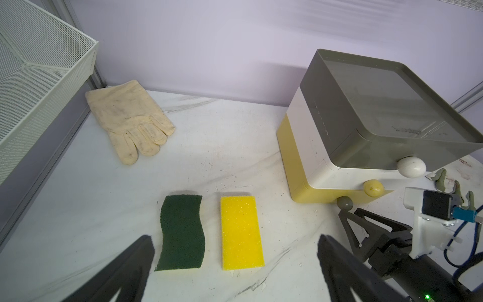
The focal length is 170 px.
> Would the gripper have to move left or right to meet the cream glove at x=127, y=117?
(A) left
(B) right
(A)
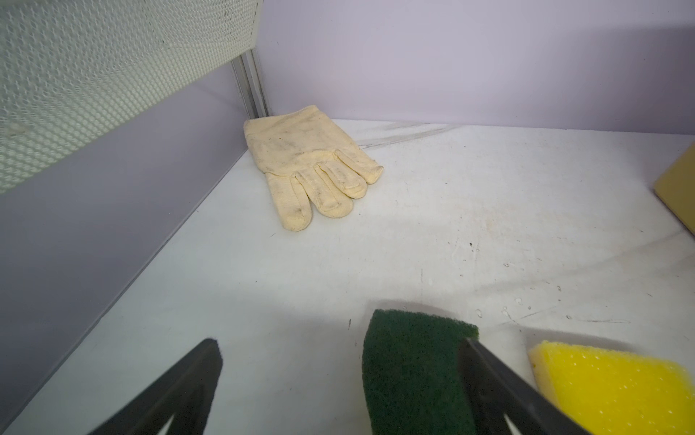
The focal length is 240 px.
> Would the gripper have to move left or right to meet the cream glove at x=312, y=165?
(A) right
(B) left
(B)
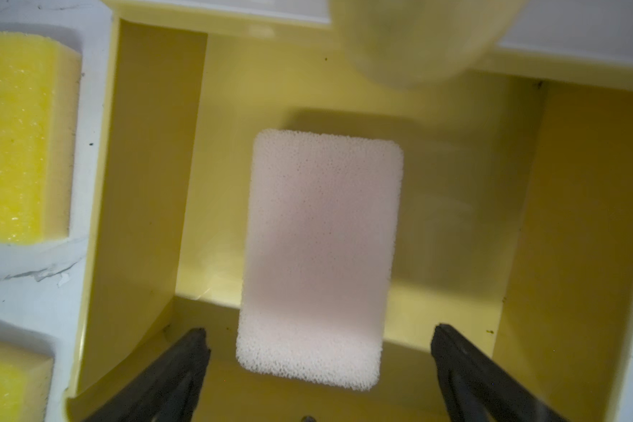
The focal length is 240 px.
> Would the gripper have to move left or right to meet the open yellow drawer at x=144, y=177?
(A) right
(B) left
(B)
